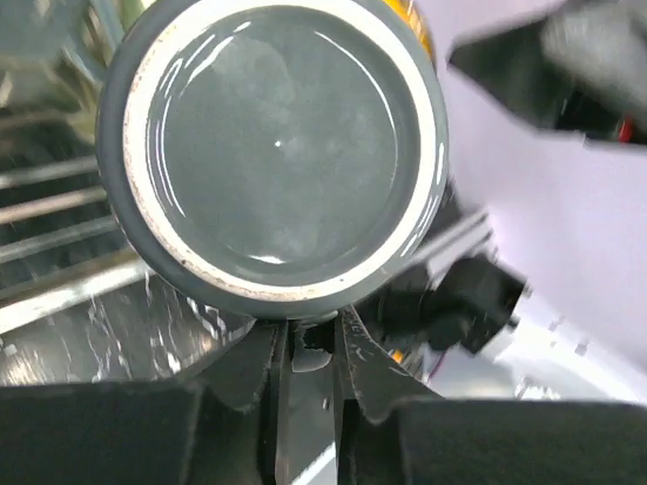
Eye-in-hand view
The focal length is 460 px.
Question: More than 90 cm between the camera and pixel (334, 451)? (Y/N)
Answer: N.

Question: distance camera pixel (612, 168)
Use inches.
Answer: The depth is 23.5 in.

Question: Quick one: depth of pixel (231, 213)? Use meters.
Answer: Somewhere near 0.104 m.

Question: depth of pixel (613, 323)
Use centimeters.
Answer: Estimated at 67.4 cm.

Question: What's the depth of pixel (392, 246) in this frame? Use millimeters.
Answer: It's roughly 112 mm from the lens.

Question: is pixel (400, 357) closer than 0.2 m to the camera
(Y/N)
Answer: N.

